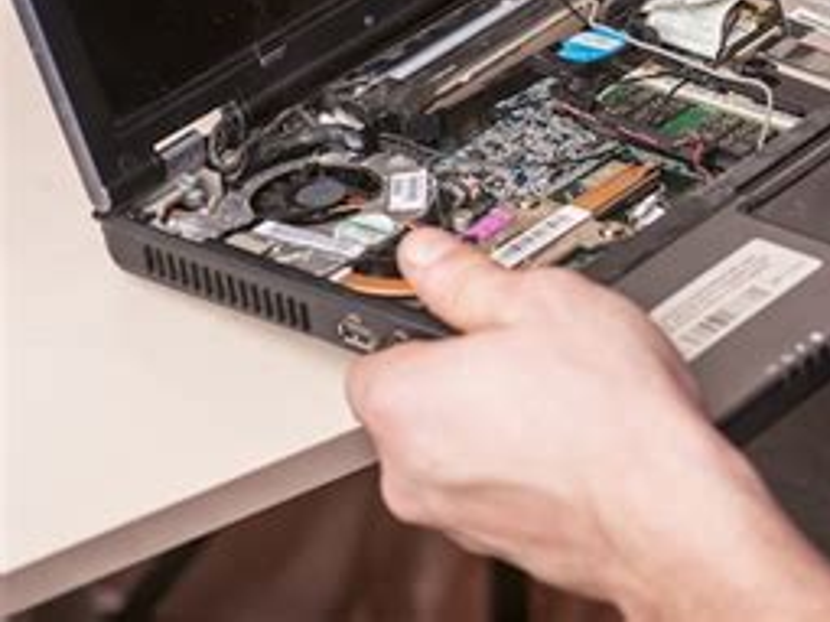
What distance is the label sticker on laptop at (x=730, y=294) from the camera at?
Approx. 1.26 metres

